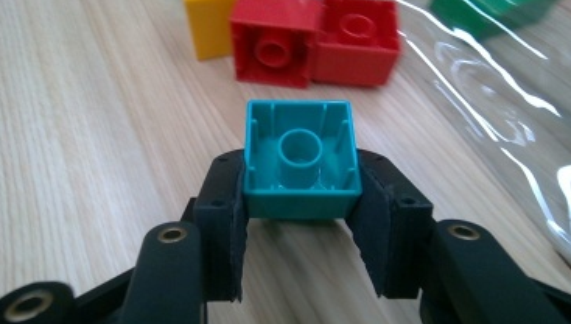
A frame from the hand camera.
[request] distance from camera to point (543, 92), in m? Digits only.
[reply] 0.150
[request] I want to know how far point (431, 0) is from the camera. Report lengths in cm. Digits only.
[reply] 16.9
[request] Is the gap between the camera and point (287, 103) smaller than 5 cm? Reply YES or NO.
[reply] NO.
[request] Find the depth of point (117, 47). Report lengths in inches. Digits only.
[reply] 6.0
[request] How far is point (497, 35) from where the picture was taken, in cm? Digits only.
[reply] 16.4
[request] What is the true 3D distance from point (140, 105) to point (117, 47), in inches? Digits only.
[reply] 1.5
